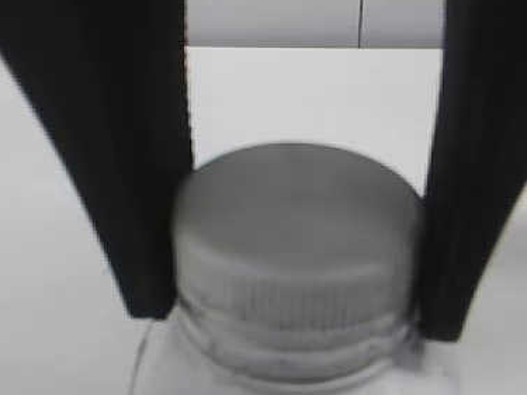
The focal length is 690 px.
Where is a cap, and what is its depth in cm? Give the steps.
Pixel: (297, 234)
Edge pixels: (176, 261), (413, 261)
Apparent size = 413 - 176 = 237 px
Actual size ≈ 3.1 cm
Distance from the camera = focal length · actual size / apparent size = 690 · 3.1 / 237 = 9.0 cm
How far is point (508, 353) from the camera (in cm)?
26.5
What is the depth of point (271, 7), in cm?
58.4
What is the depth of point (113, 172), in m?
0.081
